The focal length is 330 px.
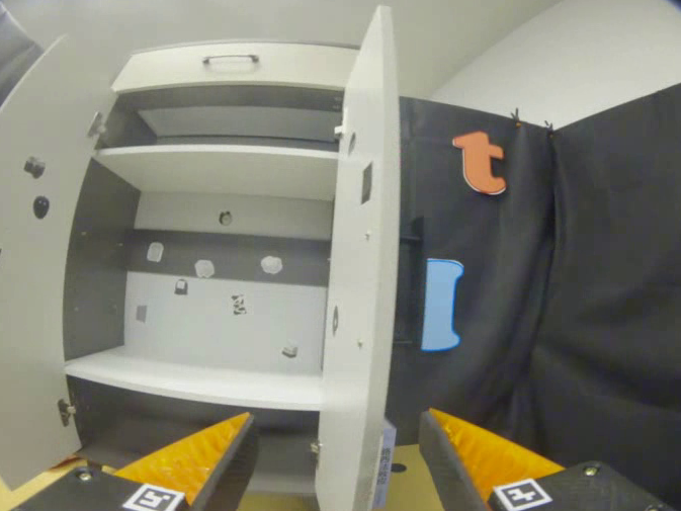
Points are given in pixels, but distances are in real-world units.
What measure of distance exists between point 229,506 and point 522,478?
0.10m

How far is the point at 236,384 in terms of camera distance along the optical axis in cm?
50.8

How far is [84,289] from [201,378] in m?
0.31

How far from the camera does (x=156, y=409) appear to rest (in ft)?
1.95

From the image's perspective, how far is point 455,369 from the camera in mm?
877

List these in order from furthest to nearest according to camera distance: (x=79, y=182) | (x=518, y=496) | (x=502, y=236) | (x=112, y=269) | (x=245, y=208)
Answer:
(x=502, y=236), (x=245, y=208), (x=112, y=269), (x=79, y=182), (x=518, y=496)

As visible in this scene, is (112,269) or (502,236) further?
(502,236)

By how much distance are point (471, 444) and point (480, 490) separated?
0.03 m

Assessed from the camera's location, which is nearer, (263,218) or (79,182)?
(79,182)

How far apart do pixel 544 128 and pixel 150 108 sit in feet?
4.33

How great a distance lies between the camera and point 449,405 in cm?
86.6

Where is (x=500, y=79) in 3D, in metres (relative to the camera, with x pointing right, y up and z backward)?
(0.853, 1.099, -1.355)

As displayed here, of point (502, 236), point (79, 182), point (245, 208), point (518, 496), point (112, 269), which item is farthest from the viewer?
point (502, 236)

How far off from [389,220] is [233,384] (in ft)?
1.50

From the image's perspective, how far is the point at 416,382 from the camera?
34.21 inches

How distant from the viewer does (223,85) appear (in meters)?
0.50

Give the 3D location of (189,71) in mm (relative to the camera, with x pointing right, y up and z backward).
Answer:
(-282, 407, -477)

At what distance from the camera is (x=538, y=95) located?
1.10 metres

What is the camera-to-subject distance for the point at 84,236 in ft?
1.56

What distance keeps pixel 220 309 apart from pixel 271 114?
507 mm

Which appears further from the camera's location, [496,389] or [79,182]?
[496,389]

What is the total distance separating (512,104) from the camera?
1.28 metres

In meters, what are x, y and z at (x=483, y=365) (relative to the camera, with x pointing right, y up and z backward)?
(0.444, -0.378, -0.880)
